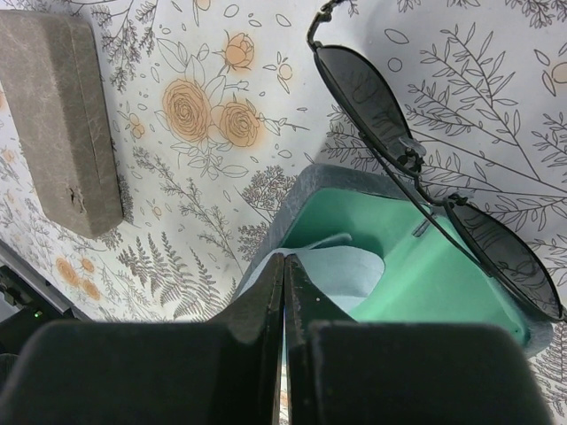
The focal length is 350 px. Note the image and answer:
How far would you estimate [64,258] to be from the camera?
0.397 metres

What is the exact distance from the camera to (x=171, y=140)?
23.7 centimetres

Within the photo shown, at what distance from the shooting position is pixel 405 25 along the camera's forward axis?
0.145m

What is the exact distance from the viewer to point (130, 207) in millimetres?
293

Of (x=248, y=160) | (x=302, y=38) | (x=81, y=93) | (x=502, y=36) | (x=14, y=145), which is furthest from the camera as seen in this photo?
(x=14, y=145)

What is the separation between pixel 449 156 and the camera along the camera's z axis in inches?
6.25

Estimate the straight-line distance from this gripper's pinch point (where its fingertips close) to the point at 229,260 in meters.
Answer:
0.120

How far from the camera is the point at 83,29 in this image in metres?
0.223

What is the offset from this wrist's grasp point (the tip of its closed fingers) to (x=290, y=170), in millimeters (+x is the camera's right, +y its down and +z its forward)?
(4, -46, 54)

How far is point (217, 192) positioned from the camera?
238 millimetres

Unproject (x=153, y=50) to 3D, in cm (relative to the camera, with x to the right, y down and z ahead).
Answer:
(-8.2, -10.3, 21.2)

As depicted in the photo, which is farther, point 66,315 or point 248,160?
point 66,315

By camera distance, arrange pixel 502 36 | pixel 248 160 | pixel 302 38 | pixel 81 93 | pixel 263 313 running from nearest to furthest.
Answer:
pixel 263 313 < pixel 502 36 < pixel 302 38 < pixel 248 160 < pixel 81 93

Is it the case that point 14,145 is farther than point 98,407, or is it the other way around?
point 14,145

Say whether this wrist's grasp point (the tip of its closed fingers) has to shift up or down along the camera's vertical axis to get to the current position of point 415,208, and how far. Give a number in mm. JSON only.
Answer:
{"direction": "up", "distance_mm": 23}

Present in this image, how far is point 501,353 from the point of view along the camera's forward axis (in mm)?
31

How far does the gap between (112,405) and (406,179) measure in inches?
6.48

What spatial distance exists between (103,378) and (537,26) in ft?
0.549

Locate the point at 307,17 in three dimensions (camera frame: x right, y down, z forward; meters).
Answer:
(0.010, -0.094, 0.162)

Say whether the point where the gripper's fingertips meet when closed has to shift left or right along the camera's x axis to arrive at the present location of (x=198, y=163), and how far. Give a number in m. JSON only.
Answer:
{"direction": "left", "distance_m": 0.058}

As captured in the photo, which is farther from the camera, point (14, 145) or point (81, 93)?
point (14, 145)

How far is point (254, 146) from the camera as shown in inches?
8.16

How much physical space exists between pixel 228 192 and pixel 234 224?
0.024m

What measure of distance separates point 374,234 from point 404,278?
0.108 ft

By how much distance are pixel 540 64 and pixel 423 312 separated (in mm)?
128

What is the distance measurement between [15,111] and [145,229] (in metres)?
0.126

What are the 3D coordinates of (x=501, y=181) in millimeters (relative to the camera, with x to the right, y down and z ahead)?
(96, -15, 153)
